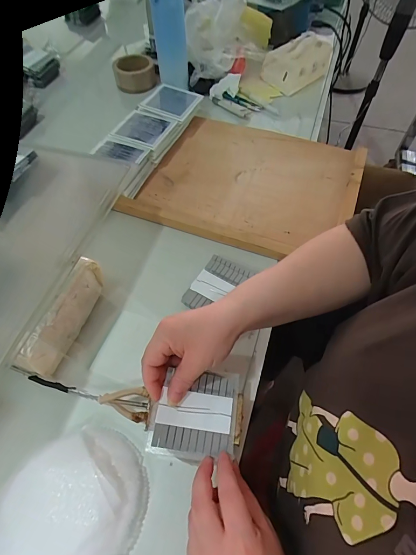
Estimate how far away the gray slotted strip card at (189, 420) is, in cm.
34.3
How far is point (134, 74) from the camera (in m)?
0.76
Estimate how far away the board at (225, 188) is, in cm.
58.0
